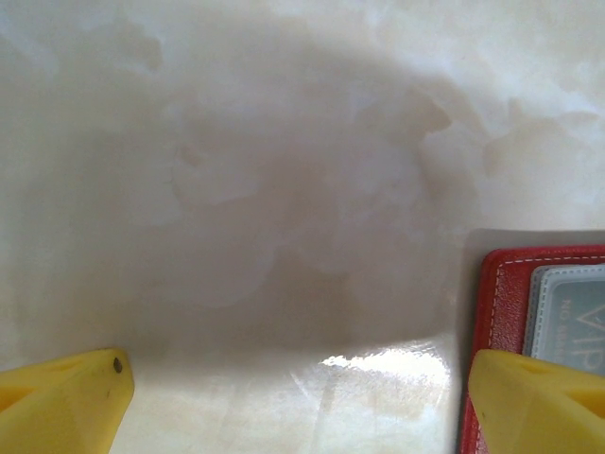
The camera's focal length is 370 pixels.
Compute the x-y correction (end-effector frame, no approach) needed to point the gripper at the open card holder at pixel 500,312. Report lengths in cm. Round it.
6 right, 1 up
